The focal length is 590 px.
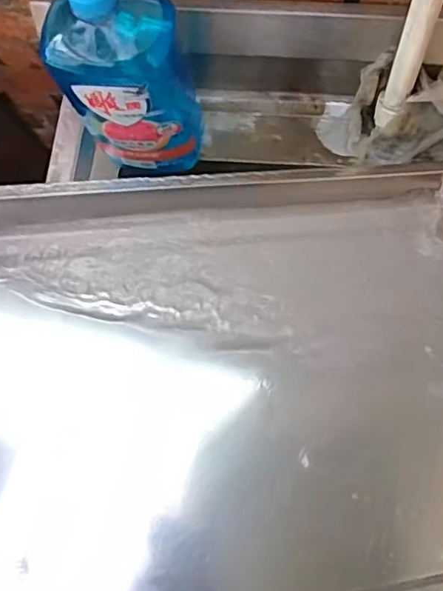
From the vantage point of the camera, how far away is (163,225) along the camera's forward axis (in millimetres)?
553

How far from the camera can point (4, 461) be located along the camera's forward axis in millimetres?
494

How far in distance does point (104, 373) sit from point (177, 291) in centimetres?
9.2

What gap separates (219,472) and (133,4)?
1.263 ft

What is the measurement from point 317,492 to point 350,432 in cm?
5.6

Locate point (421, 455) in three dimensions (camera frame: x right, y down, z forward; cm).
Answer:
(17.3, 13.6, 51.9)

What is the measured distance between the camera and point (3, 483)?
491 mm

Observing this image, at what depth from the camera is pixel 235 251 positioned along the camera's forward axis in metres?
0.55

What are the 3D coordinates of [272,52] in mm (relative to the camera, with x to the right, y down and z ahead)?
(54, -257, 599)

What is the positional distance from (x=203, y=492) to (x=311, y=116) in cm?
40.5

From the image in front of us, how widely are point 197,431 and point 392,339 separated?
19.4 centimetres

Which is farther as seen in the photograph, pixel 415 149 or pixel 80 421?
pixel 415 149

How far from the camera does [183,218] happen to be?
0.55 m

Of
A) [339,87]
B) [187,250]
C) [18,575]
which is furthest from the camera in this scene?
[339,87]

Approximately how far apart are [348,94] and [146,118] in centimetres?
24.4

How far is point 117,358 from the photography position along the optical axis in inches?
20.61

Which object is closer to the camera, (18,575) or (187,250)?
(18,575)

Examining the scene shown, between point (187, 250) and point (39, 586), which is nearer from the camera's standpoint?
point (39, 586)

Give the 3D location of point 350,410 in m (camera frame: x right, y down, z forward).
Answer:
(0.113, 0.099, 0.523)

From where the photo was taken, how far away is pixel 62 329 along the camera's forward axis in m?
0.52

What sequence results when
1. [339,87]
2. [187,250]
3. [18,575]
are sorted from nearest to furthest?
[18,575], [187,250], [339,87]

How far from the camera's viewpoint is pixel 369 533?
1.626 feet

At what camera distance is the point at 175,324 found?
0.53 metres
